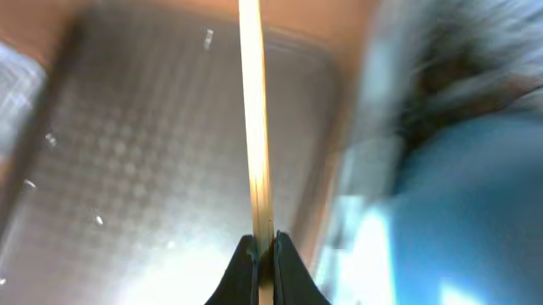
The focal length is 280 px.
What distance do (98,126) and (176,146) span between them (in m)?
0.085

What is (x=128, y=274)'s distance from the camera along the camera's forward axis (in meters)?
0.270

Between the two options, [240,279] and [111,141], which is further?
[111,141]

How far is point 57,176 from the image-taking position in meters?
0.282

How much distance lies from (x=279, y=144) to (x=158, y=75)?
143 millimetres

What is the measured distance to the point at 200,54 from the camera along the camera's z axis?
289mm

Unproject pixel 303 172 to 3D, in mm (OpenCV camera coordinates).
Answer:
(31, 19, 272)

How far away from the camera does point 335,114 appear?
10.90 inches

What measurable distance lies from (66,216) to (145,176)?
90mm

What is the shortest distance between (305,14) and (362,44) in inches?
2.59

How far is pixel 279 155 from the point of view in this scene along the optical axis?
10.84 inches

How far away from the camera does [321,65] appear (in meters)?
0.283

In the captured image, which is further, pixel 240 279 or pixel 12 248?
pixel 12 248

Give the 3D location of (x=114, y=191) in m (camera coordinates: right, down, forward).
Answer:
(-0.156, 0.039, 0.278)

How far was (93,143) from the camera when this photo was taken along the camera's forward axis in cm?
28.4

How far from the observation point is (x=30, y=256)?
0.903 ft
